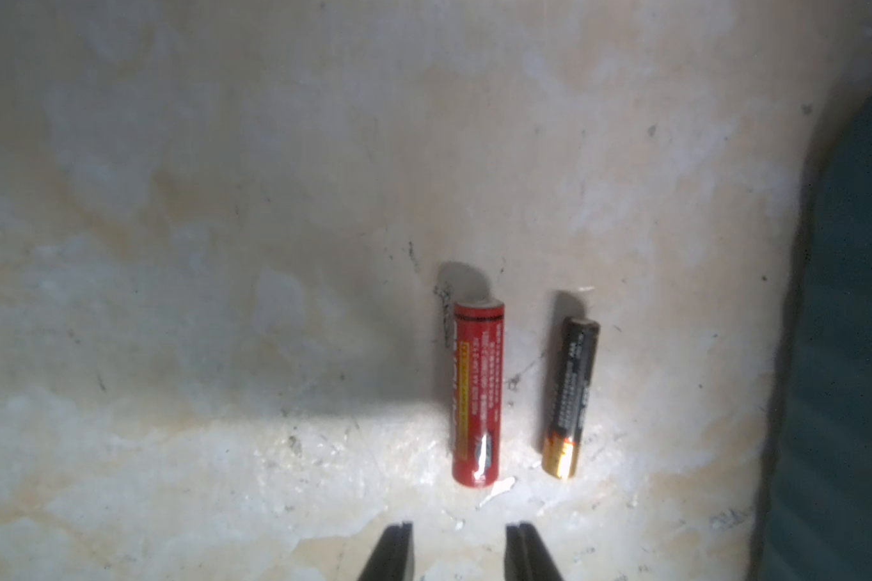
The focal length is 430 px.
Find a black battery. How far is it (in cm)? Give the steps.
Location: (568, 399)
Edges: (557, 478), (582, 319)
Span in the image = √((582 − 557)² + (478 − 319)²) = 161 px
Actual span ≈ 4.4 cm
Depth = focal length × actual span ÷ span in the image = 430 × 4.4 ÷ 161 = 11.8 cm
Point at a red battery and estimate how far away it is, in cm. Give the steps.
Location: (478, 393)
Edges: (476, 487), (479, 303)
Span in the image = √((479 − 476)² + (487 − 303)²) = 184 px
Actual span ≈ 4.7 cm
Depth = focal length × actual span ÷ span in the image = 430 × 4.7 ÷ 184 = 11.0 cm
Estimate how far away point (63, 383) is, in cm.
11.2
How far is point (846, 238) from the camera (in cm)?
10.6
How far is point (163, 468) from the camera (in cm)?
11.9
